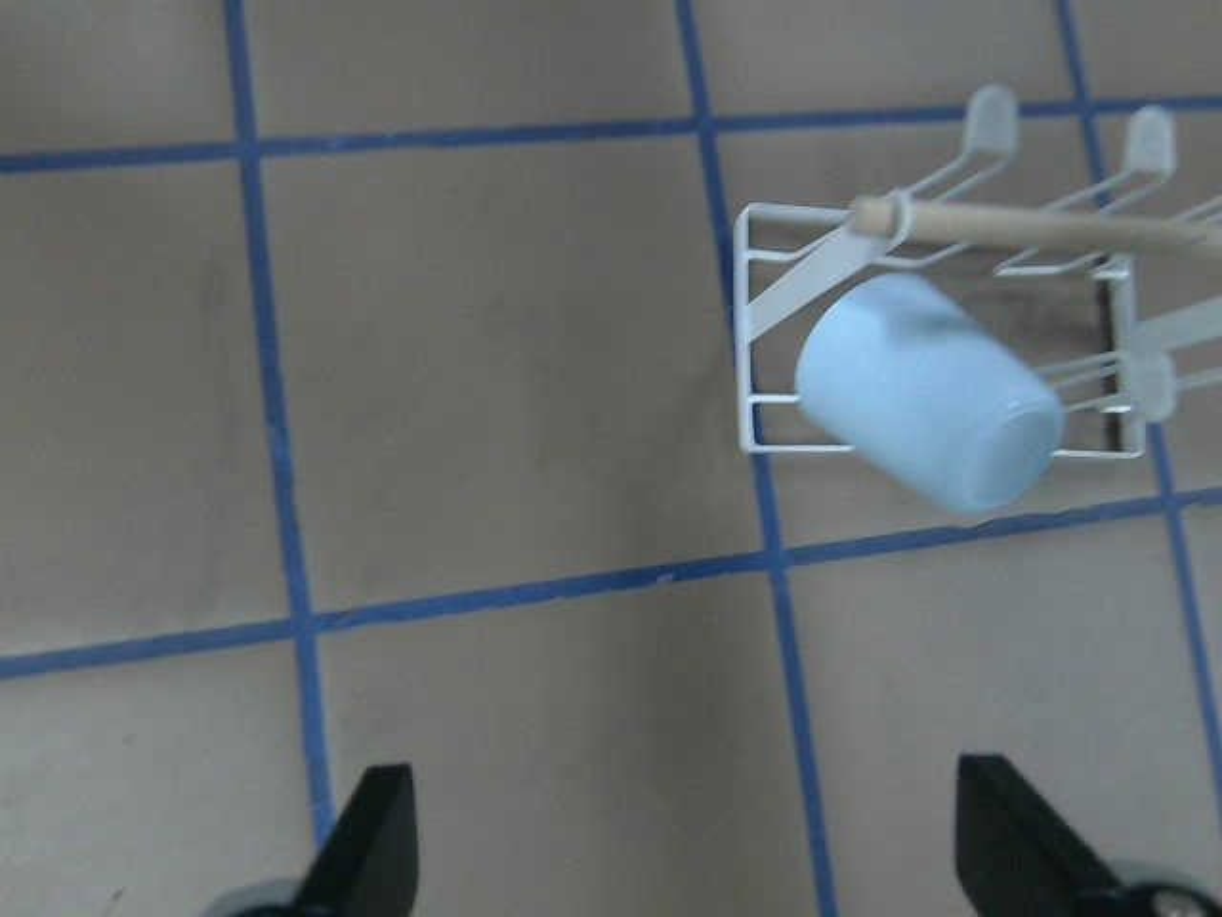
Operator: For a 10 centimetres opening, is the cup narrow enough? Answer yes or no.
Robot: yes
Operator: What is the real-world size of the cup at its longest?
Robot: 10.3 centimetres
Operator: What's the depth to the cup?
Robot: 33.8 centimetres
